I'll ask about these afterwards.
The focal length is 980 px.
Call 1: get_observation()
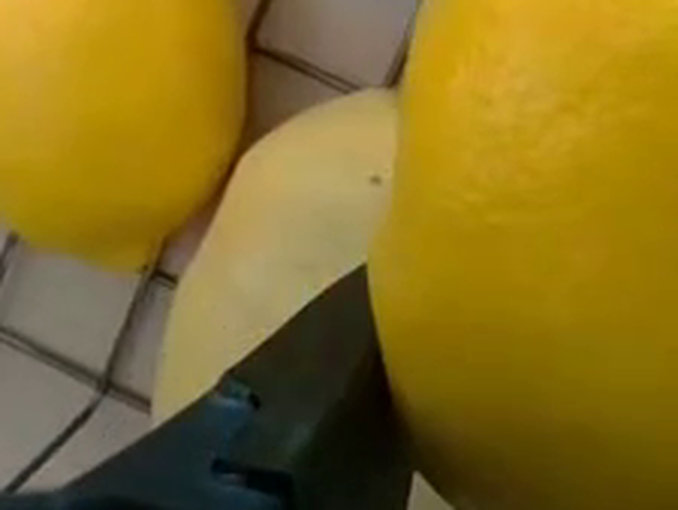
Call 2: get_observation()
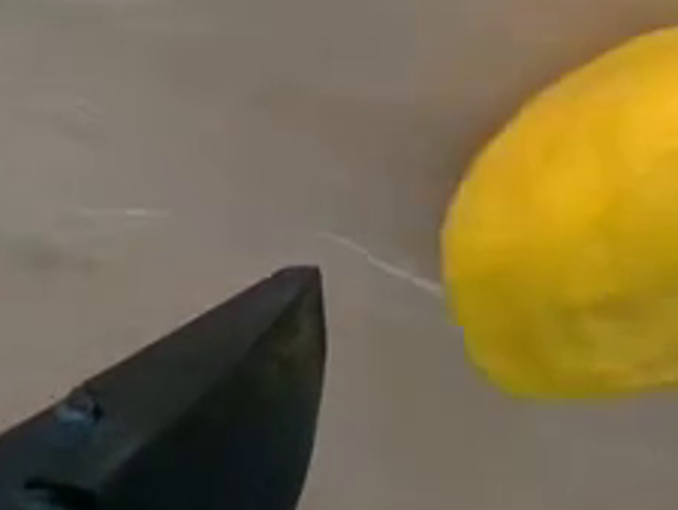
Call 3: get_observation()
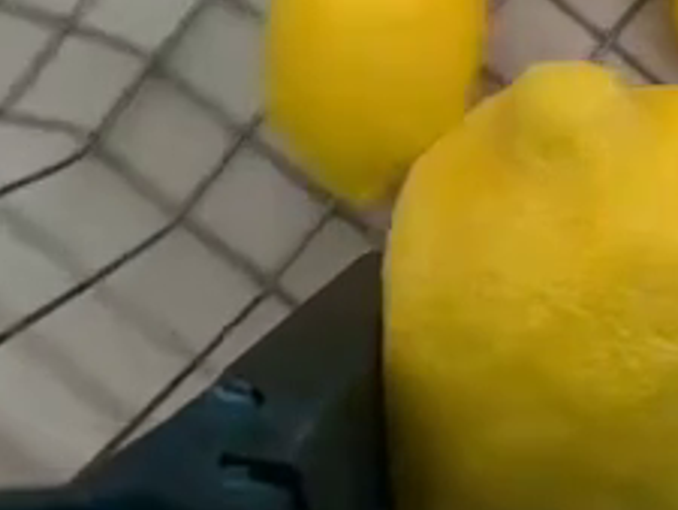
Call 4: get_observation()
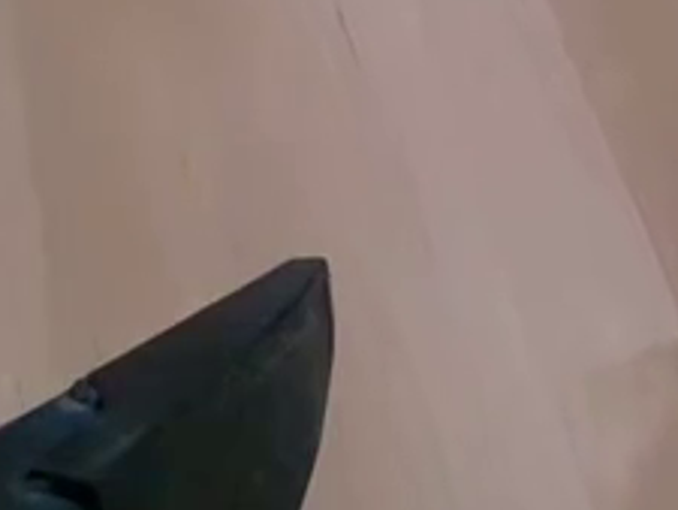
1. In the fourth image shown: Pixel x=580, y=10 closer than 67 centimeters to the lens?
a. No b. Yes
b.
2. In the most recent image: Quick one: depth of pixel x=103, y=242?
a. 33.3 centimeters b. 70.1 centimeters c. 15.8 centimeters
a.
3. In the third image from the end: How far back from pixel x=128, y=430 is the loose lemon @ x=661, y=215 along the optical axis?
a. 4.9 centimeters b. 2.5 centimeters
a.
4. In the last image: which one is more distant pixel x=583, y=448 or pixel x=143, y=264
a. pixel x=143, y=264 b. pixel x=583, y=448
a.
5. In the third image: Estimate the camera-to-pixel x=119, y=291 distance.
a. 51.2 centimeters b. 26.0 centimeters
b.
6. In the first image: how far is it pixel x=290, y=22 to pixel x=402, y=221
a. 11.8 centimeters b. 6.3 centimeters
a.
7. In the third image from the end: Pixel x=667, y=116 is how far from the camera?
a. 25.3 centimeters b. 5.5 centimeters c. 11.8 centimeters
c.
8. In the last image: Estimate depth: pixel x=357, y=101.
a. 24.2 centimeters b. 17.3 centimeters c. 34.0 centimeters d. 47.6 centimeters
c.
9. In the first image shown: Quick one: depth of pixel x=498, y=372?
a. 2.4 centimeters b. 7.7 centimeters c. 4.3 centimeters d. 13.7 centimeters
b.
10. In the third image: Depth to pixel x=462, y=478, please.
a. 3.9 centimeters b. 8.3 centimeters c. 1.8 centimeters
b.
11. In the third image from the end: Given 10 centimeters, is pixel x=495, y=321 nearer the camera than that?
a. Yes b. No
b.
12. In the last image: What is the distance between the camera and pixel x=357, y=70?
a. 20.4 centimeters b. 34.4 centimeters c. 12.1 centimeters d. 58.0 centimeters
b.
